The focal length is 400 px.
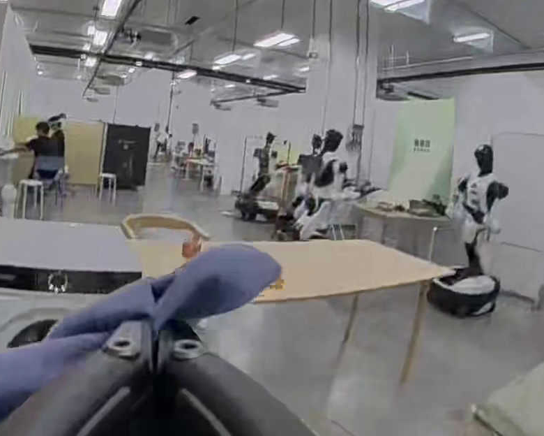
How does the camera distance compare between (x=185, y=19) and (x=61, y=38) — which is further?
(x=185, y=19)

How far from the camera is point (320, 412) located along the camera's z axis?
203.9cm

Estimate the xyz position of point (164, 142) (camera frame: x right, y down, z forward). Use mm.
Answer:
(-2213, -1562, 7894)

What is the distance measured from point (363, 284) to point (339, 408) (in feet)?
2.534

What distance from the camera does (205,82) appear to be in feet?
25.962

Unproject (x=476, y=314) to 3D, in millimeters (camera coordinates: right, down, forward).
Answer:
(2019, 959, 3580)

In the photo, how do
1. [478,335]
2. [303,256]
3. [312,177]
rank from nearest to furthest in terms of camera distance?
1. [303,256]
2. [478,335]
3. [312,177]

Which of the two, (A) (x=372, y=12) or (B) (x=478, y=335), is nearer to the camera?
(B) (x=478, y=335)

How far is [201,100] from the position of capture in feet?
25.925

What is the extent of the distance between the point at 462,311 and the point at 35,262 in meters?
3.612

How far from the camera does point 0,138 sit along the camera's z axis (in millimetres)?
5279

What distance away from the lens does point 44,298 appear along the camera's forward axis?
1.122 metres

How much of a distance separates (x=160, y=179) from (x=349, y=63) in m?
4.412

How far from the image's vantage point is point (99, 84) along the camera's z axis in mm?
7291

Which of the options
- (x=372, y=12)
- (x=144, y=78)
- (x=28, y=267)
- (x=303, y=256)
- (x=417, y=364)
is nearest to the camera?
(x=28, y=267)

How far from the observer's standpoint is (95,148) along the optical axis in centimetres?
695.6

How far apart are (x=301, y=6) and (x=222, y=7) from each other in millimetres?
2488

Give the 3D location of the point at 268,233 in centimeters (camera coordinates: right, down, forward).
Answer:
(-5.3, 22.9, 610.3)

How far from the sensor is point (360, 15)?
6.519m

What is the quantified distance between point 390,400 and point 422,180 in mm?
3248

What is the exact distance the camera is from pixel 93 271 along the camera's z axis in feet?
3.928

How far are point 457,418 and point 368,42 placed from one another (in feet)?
20.579

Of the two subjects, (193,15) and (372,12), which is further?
(193,15)
